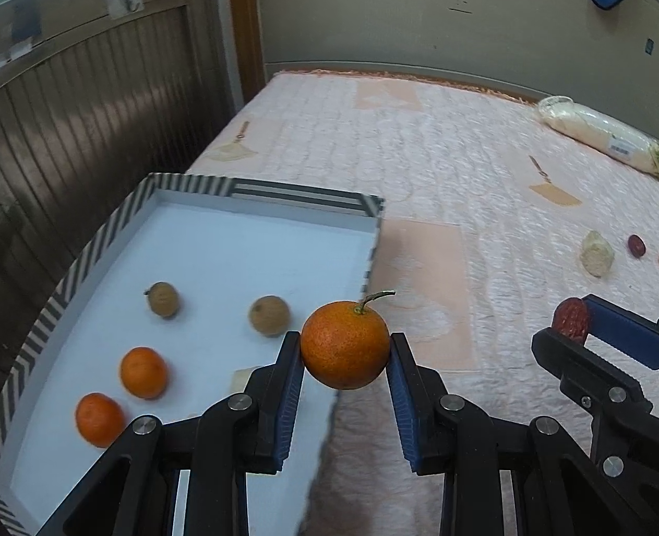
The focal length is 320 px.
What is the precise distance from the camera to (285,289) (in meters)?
0.223

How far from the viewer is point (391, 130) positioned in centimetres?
37.8

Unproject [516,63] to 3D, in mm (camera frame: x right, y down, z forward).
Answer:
(445, -495, 561)

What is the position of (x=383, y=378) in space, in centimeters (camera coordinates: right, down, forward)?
(3.2, 6.6, 18.1)

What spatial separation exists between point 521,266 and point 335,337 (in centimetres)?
20.5

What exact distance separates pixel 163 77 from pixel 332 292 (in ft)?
1.568

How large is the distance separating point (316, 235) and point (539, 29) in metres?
0.760

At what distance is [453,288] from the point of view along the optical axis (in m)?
0.222

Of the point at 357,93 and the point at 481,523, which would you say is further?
the point at 357,93

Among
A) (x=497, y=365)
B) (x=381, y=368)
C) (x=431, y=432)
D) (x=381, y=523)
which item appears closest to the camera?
(x=431, y=432)

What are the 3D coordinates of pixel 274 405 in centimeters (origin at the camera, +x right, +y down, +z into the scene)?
(-1.5, 3.7, 8.0)

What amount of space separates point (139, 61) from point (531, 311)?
578 mm

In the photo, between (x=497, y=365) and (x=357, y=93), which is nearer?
(x=497, y=365)

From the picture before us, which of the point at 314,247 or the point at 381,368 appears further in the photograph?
the point at 314,247

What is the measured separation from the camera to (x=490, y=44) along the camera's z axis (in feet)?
1.789

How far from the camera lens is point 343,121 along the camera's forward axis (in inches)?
15.68

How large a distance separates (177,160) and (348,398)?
52.5 centimetres

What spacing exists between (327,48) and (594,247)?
2.295 ft

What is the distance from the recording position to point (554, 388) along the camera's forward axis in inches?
6.52

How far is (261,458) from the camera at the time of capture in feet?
0.218

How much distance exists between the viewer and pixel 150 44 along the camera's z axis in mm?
356

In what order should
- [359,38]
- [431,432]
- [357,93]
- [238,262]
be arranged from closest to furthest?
[431,432], [238,262], [357,93], [359,38]

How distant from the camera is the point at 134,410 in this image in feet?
0.537
